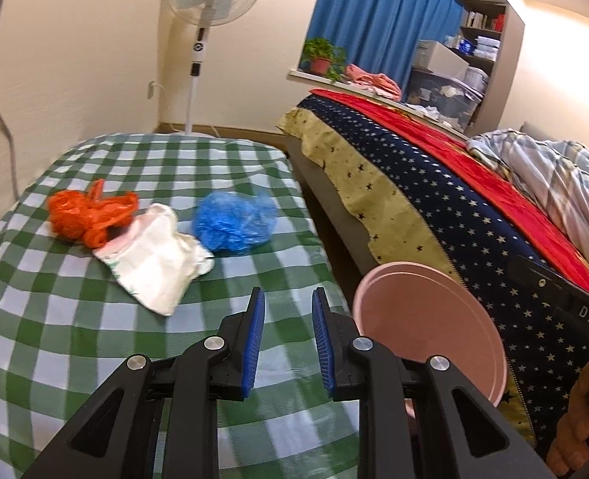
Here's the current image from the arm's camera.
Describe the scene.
A table with a green and white checked cloth holds crumpled orange, white and blue items, with black gripper fingers in front. To the right are a pink basin and a dark blue cloth with gold stars and red and gold borders. A fan, a potted plant, blue curtains and shelves are in the background.
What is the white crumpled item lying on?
The checked tablecloth
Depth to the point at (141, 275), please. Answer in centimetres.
21.0 centimeters.
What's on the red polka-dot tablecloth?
The tablecloth is actually green and white checked, and it has crumpled orange, white and blue items on it.
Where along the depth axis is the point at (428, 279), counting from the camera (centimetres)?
35.7 centimeters.
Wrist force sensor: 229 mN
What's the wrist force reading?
229 mN
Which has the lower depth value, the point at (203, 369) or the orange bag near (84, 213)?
The point at (203, 369).
